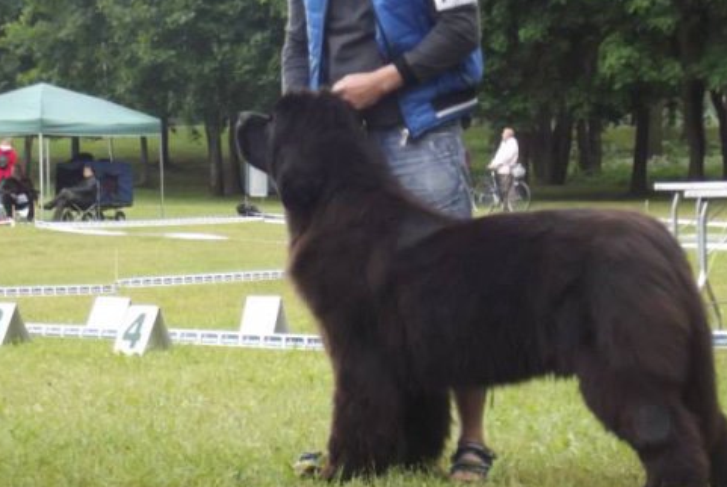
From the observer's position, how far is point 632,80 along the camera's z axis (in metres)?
28.9

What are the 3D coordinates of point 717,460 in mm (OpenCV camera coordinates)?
(1111, 681, 4072)

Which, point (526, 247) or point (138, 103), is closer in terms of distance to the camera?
point (526, 247)

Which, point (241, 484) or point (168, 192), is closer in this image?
point (241, 484)

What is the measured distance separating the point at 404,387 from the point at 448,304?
14.5 inches

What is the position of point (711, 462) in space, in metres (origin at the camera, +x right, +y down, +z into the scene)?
(1.09, 0.69, 4.07)

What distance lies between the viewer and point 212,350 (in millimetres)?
8066

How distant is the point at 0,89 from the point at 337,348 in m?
44.7

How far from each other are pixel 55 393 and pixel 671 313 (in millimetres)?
3636

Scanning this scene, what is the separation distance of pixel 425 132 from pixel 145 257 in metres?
12.7

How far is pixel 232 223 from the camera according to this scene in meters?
25.1

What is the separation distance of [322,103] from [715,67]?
83.6 feet

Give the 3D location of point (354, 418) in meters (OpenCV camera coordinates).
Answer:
(-0.03, 0.56, 4.23)

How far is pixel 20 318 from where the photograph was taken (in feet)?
28.5

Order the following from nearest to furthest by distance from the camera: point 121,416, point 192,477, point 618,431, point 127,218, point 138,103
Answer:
point 618,431 → point 192,477 → point 121,416 → point 127,218 → point 138,103

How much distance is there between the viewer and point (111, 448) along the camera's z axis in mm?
4998

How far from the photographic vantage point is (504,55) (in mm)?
31564

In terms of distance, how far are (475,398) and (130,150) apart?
49283 millimetres

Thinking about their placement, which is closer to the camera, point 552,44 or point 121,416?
point 121,416

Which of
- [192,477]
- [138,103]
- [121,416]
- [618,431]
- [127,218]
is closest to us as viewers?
[618,431]

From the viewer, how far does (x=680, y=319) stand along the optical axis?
378cm

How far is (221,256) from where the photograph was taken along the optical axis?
16534 mm

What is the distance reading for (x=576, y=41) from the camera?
104 feet
